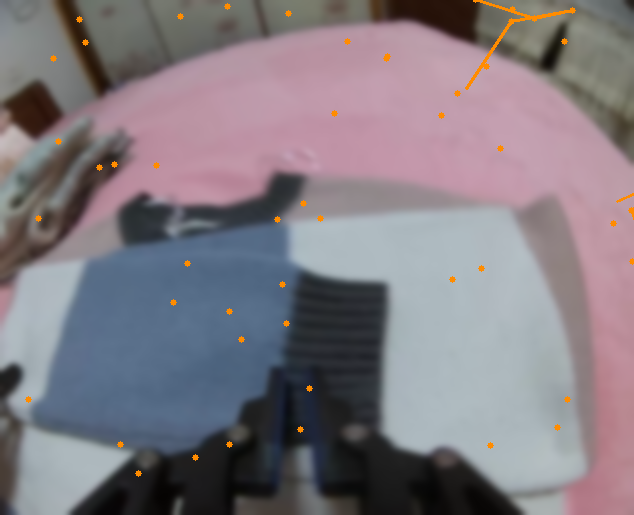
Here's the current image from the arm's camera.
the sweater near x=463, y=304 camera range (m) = 0.136
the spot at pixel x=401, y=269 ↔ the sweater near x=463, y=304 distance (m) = 0.038
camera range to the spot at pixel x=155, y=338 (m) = 0.142
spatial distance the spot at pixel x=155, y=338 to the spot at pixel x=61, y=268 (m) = 0.155
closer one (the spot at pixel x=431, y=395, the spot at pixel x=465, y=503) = spot at pixel x=465, y=503
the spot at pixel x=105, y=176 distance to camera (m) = 0.344
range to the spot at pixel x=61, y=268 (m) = 0.194
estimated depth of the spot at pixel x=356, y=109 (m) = 0.309
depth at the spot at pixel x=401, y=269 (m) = 0.156
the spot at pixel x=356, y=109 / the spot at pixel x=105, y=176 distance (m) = 0.355
